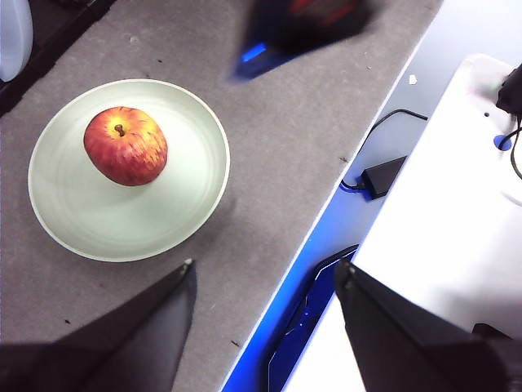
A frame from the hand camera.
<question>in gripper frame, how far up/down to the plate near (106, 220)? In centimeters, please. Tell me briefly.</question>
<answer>It's 8.3 cm down in the gripper's frame.</answer>
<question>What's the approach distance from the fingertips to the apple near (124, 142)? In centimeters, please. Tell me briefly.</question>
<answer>21.4 cm more.</answer>
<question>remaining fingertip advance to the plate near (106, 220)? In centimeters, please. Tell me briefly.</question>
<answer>The plate near (106, 220): 23.0 cm.</answer>
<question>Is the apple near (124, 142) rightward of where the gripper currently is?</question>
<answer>No</answer>
